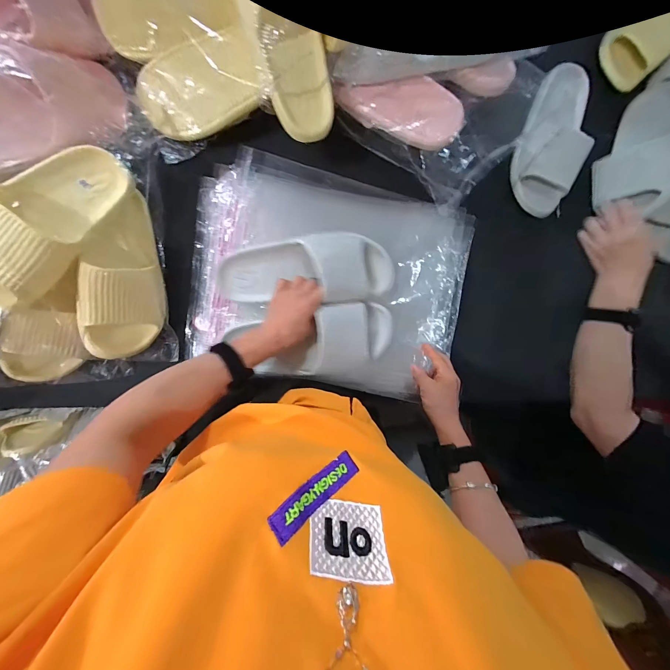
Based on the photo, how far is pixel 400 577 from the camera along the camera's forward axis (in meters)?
0.14

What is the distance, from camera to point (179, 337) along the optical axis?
470mm

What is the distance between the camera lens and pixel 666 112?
20.13 inches

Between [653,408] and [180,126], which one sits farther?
[653,408]

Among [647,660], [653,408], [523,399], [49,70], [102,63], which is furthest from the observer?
[523,399]

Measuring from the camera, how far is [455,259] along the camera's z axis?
0.49 meters

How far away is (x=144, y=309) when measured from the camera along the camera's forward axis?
17.03 inches

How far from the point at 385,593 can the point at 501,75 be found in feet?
2.03

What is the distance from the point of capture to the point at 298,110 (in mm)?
410

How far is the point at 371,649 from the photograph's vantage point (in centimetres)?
12.5

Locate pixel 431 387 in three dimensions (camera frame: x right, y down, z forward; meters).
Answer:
(0.152, 0.082, 0.458)

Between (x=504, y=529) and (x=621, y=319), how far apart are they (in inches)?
15.22

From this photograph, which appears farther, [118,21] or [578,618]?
[118,21]

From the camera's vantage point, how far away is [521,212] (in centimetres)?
58.9

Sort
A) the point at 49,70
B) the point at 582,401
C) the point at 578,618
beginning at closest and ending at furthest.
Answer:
the point at 578,618, the point at 49,70, the point at 582,401

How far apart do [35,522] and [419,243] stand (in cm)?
52.6

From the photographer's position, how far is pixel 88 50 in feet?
1.29

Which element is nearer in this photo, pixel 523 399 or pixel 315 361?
pixel 315 361

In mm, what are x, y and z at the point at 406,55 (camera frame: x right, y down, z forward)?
(96, -378, 395)

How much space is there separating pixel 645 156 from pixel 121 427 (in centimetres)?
86.8

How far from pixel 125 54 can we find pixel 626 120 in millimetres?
865

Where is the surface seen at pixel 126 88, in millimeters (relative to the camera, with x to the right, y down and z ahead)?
(-301, -356, 423)

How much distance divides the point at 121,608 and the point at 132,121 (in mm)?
570
